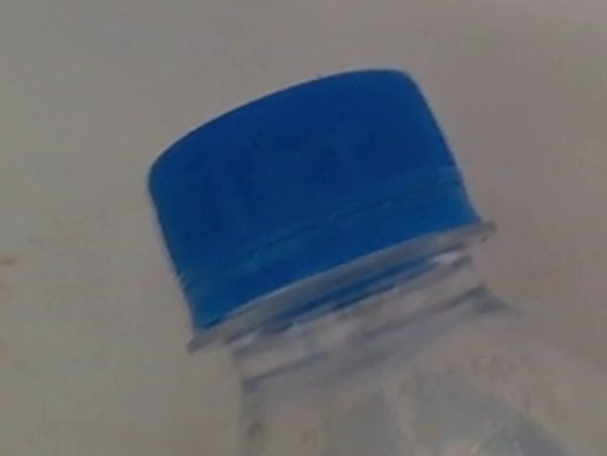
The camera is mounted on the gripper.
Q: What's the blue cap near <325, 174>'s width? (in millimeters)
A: 17 millimeters.
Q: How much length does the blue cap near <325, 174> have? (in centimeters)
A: 2.8 centimeters.
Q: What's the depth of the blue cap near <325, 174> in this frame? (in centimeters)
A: 7.6 centimeters.
